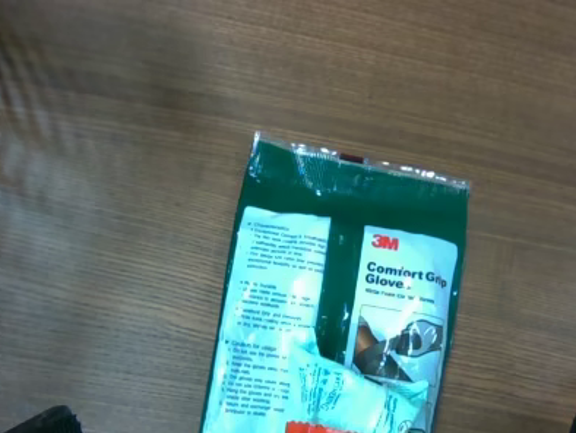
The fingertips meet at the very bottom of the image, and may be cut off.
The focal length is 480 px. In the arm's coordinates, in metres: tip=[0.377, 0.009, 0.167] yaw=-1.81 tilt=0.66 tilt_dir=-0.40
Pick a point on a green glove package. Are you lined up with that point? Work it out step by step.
Green glove package: at (344, 275)
Spot straight below the gripper: (293, 388)
Offset right in the picture ≈ 0.028 m
Offset up in the picture ≈ 0.060 m
Picture right, in the arm's axes = (cos(yaw), sin(yaw)) = (cos(-1.81), sin(-1.81)) = (-0.237, -0.972)
Picture up, in the arm's axes = (-sin(yaw), cos(yaw)) = (0.972, -0.237)
Move = offset right × picture right + offset up × picture up = 0.028 × (-0.237, -0.972) + 0.060 × (0.972, -0.237) = (0.052, -0.041) m
Target = tip + move = (0.377, 0.009) + (0.052, -0.041) = (0.429, -0.032) m
Distance to move = √(0.052² + (-0.041)²) = 0.066 m
Lined up (within 0.02 m)? 0.066 ≥ 0.02, so no
